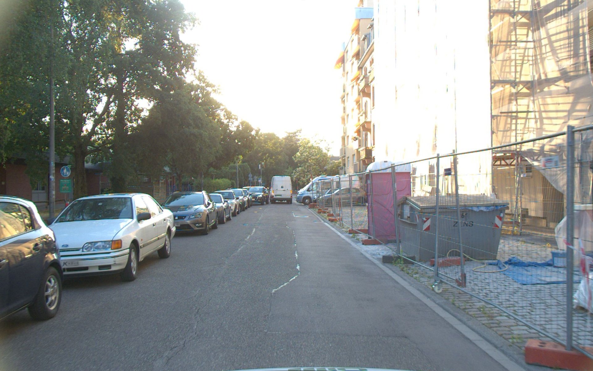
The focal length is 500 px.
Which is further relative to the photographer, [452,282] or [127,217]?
[127,217]

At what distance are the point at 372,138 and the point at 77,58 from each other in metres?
33.5

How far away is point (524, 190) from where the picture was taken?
18.5 meters

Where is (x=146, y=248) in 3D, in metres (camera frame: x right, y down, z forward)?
(-2.82, 1.14, 9.10)

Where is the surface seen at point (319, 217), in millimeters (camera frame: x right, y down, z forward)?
(1009, 1855, 27503)

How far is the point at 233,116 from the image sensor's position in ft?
188

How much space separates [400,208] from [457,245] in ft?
7.32

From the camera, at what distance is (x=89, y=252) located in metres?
7.68

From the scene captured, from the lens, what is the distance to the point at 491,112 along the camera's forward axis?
17993 millimetres

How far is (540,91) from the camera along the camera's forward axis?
1439cm

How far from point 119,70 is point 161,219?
16.9 metres

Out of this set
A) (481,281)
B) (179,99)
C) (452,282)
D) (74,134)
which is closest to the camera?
(452,282)

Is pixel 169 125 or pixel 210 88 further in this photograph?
pixel 210 88

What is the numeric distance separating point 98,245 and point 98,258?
321 millimetres

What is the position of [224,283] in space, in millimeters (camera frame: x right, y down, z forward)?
(-1244, 1542, 8034)

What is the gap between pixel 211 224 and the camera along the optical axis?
17316 mm

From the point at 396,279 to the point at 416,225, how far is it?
241 cm

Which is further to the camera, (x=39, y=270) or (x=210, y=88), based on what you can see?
(x=210, y=88)

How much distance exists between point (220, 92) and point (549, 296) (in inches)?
2053

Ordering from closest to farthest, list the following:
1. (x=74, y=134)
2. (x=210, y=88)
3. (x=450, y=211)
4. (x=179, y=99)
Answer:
1. (x=450, y=211)
2. (x=74, y=134)
3. (x=179, y=99)
4. (x=210, y=88)

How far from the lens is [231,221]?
2382 centimetres

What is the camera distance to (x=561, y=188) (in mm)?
12852

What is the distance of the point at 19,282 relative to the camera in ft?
16.7
